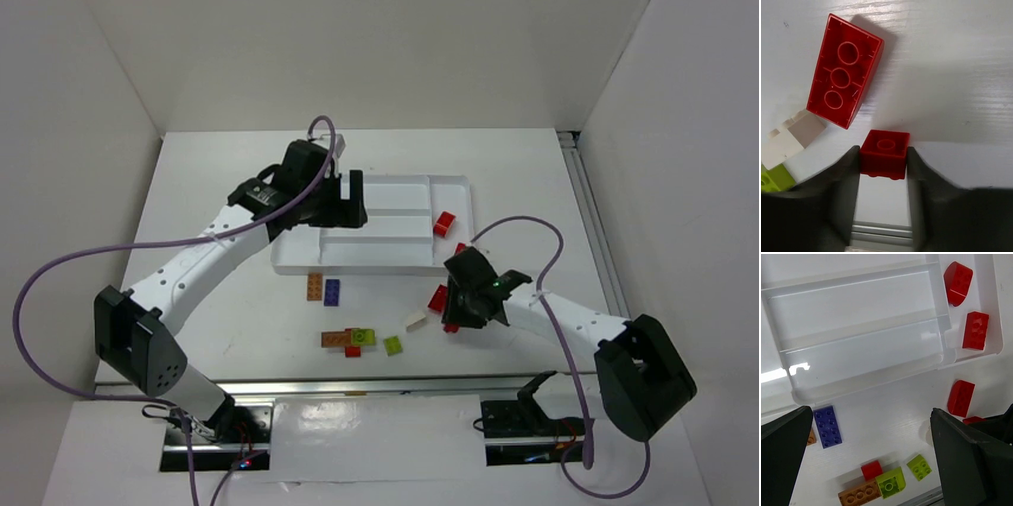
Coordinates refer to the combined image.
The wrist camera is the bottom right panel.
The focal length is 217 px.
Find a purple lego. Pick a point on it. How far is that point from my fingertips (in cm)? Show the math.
Where the fingertips would meet: at (868, 411), depth ≈ 14.9 cm
Purple lego: at (827, 426), depth ≈ 34.1 cm
Forward = object depth - fingertip depth = 34.1 - 14.9 = 19.2 cm
Right of the fingertips ≈ -7.3 cm
Down from the fingertips ≈ 4.5 cm
Distance = sqrt(forward^2 + right^2 + down^2) = sqrt(19.2^2 + (-7.3)^2 + 4.5^2) = 21.0 cm
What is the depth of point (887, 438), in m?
0.378
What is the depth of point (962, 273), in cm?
33.7
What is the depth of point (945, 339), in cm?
37.3
